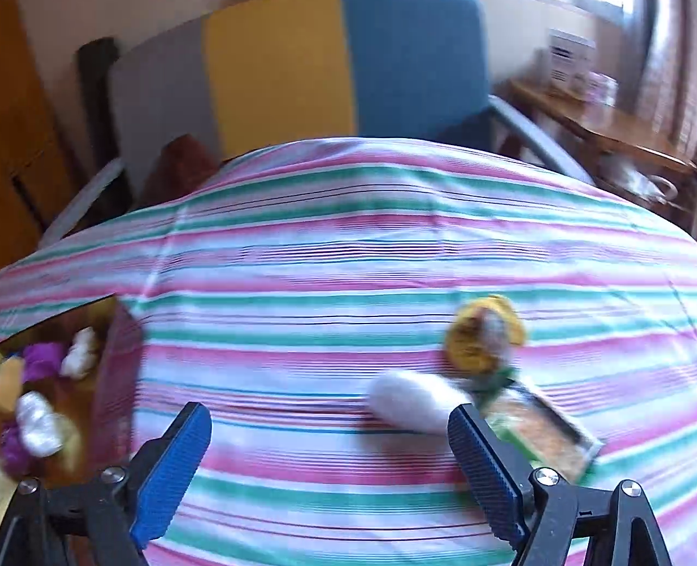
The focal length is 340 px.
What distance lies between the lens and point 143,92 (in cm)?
74.2

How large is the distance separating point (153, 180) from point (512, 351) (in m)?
1.059

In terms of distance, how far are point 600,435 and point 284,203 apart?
42.0 cm

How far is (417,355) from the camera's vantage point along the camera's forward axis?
0.265 m

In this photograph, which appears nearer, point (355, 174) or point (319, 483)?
point (319, 483)

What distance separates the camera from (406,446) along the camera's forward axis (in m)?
0.212

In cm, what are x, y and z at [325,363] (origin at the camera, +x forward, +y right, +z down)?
(26.6, -1.8, 6.5)

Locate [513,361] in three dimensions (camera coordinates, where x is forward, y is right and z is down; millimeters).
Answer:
(229, 127, 58)

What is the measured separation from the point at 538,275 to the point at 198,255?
1.269ft

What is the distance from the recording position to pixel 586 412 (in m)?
0.208

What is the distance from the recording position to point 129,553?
0.121ft

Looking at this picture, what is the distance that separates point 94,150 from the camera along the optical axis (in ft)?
2.869

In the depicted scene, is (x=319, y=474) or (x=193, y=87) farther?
(x=193, y=87)

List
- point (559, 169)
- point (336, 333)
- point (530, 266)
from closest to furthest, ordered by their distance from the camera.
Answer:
point (336, 333)
point (530, 266)
point (559, 169)

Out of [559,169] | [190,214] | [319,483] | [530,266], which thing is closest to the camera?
[319,483]

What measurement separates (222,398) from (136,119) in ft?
3.209

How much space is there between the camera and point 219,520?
173 mm

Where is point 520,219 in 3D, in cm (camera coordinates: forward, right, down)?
(38.1, 21.9, -8.4)

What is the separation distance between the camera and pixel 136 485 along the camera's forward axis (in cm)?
5.8

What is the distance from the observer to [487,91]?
742 millimetres

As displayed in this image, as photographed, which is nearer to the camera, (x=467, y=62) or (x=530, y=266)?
(x=530, y=266)

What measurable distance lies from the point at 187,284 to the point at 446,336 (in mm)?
273

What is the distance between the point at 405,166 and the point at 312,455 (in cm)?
33.9
